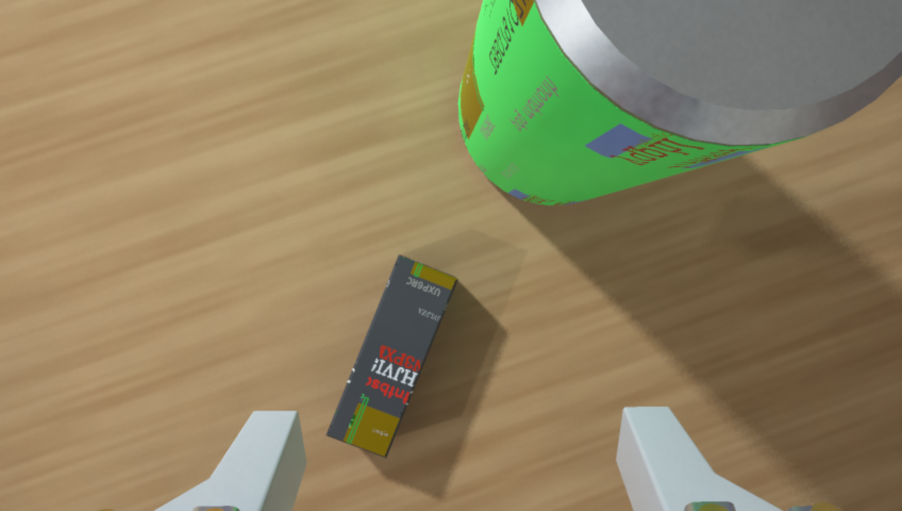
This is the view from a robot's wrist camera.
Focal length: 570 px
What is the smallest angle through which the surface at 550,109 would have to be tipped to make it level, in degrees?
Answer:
90
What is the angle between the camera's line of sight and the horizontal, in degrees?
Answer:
87
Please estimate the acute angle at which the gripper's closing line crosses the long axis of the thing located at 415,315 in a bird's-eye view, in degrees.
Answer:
67
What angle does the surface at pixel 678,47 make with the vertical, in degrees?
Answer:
90
